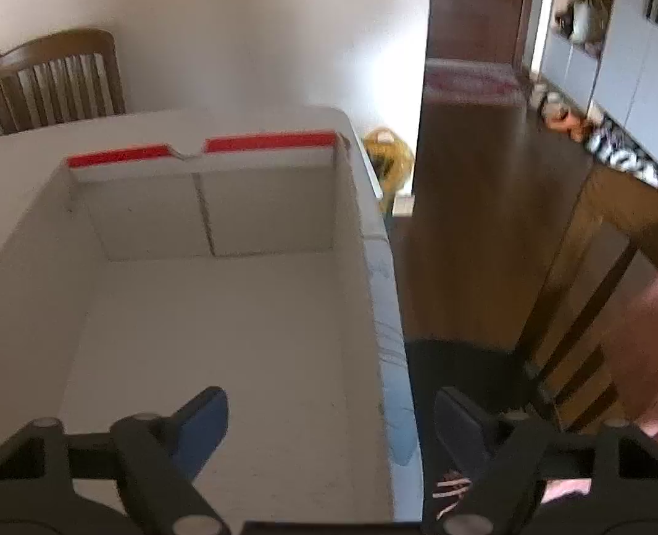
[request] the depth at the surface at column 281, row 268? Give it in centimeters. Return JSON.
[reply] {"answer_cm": 37.1}
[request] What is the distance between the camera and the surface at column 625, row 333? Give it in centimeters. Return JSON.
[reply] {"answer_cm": 49.3}
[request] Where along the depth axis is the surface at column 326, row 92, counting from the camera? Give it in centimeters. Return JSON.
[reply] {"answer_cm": 131.8}
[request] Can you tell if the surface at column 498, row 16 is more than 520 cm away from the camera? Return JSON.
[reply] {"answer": false}
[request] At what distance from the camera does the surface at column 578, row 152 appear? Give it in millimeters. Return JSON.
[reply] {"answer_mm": 2048}
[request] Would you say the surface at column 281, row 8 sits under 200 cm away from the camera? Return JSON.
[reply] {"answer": true}
